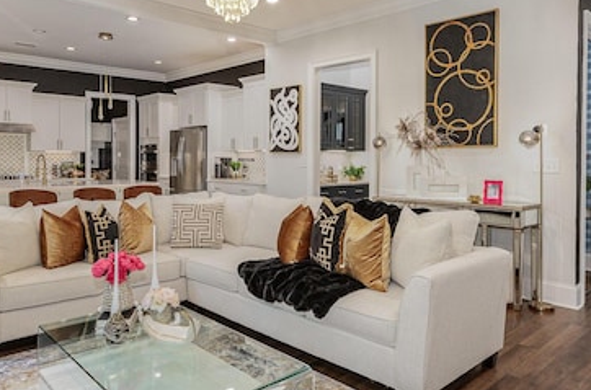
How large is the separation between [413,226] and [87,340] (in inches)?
74.3

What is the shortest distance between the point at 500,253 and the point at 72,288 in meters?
2.75

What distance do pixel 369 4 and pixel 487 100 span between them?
1716 millimetres

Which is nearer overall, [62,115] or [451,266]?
[451,266]

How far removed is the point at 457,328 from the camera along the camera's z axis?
256 centimetres

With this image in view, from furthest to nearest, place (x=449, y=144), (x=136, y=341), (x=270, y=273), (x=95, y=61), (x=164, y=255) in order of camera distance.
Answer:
(x=95, y=61) > (x=449, y=144) > (x=164, y=255) > (x=270, y=273) > (x=136, y=341)

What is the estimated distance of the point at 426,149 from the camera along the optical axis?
4792 millimetres

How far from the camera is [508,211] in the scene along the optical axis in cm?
390

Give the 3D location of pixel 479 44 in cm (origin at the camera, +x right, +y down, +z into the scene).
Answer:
(171, -140, 441)

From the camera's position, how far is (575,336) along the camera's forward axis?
11.3 feet

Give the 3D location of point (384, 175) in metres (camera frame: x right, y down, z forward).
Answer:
(0.97, -0.22, 5.23)

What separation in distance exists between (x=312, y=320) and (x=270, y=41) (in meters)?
4.41

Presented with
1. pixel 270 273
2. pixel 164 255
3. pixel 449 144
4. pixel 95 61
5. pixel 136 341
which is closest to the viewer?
pixel 136 341

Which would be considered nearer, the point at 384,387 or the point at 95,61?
the point at 384,387

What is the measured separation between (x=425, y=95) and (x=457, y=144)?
616mm

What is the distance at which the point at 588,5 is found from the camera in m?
4.03

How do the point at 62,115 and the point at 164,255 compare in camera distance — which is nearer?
the point at 164,255

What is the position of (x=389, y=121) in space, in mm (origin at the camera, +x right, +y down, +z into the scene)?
(1008, -797, 5137)

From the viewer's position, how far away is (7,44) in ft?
22.8

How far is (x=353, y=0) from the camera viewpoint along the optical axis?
5069mm

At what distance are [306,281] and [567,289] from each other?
2.48 m

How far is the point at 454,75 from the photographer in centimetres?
460

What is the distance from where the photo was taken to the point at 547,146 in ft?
13.4
